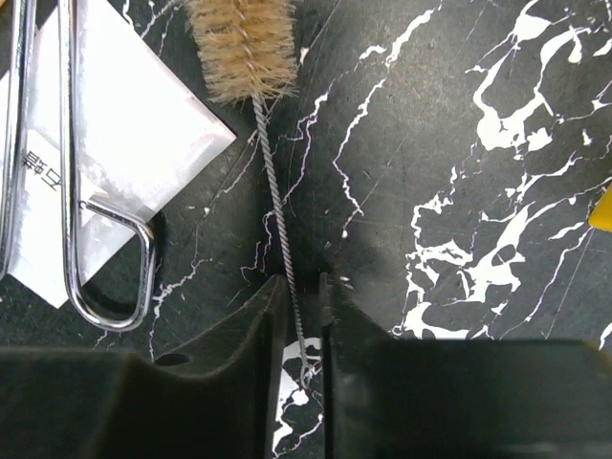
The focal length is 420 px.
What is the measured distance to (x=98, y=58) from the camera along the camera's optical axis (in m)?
0.123

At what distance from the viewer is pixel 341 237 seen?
0.144m

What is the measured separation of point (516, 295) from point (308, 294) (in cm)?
7.8

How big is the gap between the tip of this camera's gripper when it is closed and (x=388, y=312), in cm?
3.6

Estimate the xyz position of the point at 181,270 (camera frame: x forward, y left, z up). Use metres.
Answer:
(0.151, 0.045, -0.015)

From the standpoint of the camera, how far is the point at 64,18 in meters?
0.118

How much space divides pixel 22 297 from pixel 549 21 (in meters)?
0.200

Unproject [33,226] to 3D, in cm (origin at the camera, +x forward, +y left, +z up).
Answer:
(14.4, 9.3, 0.1)

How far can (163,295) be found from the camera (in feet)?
0.510

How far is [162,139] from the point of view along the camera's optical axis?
13.2cm

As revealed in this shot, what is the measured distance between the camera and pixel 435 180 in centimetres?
13.6

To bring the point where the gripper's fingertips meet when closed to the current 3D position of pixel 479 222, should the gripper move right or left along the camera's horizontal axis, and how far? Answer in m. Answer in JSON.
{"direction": "right", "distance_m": 0.062}

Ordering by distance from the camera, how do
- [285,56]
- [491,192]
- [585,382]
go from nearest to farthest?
1. [585,382]
2. [285,56]
3. [491,192]

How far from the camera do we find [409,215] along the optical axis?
5.54 inches

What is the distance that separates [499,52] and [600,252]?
0.082m

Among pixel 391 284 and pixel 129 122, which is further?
pixel 391 284

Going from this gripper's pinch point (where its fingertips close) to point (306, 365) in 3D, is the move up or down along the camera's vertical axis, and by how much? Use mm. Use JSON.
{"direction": "down", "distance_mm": 36}

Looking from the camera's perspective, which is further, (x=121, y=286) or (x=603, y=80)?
(x=121, y=286)

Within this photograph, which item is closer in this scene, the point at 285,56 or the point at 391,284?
the point at 285,56

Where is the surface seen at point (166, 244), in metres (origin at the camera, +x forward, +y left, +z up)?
(0.147, 0.049, -0.005)

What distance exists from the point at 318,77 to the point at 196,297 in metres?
0.089

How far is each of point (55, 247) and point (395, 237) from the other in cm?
11.8

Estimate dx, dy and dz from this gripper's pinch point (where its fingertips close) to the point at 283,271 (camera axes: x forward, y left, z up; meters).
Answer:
(0.001, 0.006, 0.004)

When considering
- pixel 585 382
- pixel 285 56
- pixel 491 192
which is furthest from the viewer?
pixel 491 192

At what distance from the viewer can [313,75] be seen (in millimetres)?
124

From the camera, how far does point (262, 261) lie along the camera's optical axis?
0.149 metres
